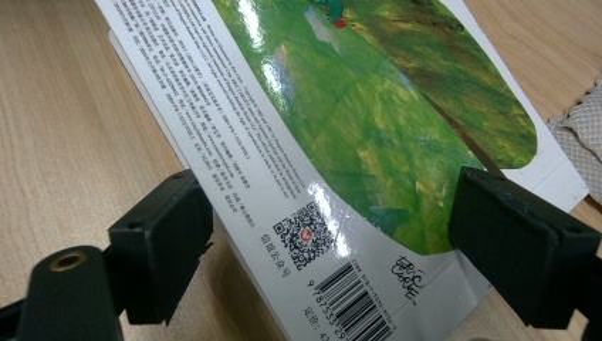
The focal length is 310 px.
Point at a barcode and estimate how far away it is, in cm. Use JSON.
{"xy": [359, 320], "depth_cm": 8.9}
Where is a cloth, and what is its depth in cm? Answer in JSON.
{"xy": [575, 128], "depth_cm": 15.3}
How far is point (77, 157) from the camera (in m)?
0.120
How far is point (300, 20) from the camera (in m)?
0.106
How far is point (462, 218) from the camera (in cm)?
8.1
